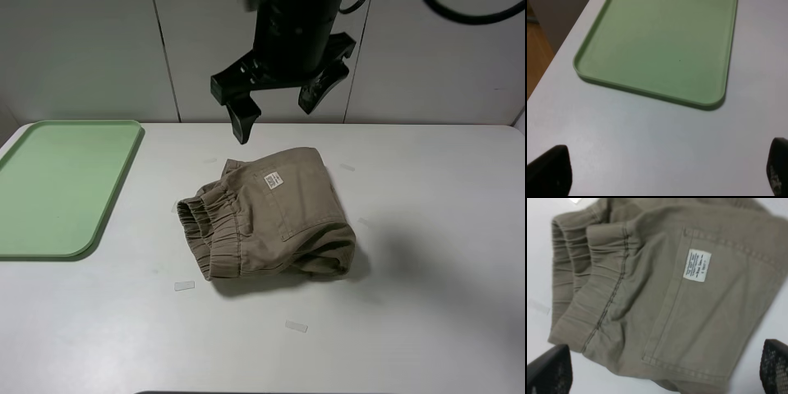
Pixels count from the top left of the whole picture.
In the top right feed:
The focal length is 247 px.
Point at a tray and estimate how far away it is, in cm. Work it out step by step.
Pixel: (657, 45)
Edges: (586, 36), (730, 56)
Size in pixels = √((730 - 586)² + (56 - 36)²) = 145 px
Actual size ≈ 27.5 cm
Distance from the camera = focal length × actual size / size in pixels = 247 × 27.5 / 145 = 46.8 cm
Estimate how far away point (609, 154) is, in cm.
36.2
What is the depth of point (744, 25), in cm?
52.3
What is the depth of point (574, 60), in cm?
44.1
